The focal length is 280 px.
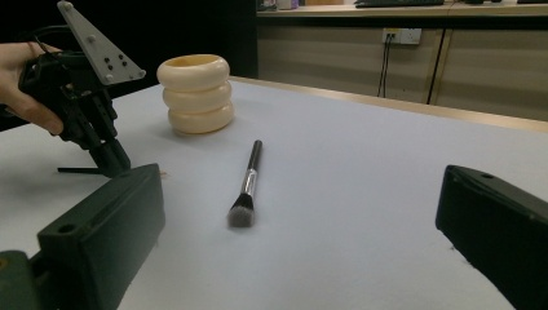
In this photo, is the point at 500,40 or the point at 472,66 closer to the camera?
the point at 500,40

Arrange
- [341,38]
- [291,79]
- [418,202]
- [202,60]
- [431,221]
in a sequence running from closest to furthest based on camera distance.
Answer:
[431,221] < [418,202] < [202,60] < [341,38] < [291,79]

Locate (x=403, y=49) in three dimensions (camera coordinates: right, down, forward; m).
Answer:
(0.641, -0.516, 1.378)

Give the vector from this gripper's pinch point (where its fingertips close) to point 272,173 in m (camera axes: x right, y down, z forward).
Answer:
(-0.011, 0.015, 0.206)

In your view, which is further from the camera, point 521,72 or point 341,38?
point 341,38

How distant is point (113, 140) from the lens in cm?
32.1

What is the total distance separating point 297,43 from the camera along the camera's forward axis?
165.4 centimetres

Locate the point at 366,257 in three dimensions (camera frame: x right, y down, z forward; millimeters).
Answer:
(70, 78, 212)

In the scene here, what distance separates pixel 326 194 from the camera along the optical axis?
11.04 inches

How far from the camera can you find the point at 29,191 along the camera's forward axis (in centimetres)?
31.4

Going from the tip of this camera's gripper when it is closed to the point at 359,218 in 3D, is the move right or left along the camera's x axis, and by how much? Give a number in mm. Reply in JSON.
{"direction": "right", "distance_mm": 67}

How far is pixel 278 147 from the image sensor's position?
0.369 m

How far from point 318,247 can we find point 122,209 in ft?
0.605

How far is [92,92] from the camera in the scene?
28.5 centimetres

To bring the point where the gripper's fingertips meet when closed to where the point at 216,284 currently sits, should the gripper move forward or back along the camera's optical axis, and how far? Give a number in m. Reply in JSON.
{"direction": "forward", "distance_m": 0.088}

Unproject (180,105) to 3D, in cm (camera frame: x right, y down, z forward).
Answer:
(-13.0, -6.8, 39.1)

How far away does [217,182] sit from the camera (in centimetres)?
30.9

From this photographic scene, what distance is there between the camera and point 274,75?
183.9 cm

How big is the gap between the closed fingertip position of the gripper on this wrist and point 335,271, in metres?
0.125

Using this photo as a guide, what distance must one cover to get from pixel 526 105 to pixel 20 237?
5.546ft

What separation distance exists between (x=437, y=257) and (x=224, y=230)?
0.556ft

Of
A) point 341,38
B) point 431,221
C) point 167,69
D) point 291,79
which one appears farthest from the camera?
point 291,79

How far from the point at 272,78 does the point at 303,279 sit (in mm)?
1761

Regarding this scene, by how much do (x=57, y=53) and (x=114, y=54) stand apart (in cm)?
5.0

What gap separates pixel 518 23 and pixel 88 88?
3.716 ft

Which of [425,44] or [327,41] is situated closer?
[425,44]

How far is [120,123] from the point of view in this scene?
0.476 metres
